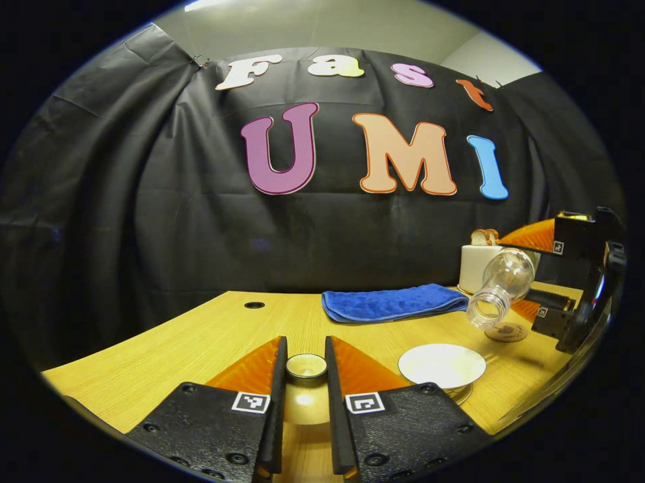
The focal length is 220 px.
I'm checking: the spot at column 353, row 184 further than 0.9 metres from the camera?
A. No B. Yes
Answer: A
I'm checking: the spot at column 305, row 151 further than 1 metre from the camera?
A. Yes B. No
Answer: B
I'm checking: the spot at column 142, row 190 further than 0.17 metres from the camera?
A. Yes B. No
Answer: A
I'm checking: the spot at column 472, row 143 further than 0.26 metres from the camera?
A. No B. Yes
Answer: B
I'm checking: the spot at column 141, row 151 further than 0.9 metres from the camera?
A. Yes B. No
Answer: B
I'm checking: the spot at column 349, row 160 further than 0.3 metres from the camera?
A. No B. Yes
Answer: B
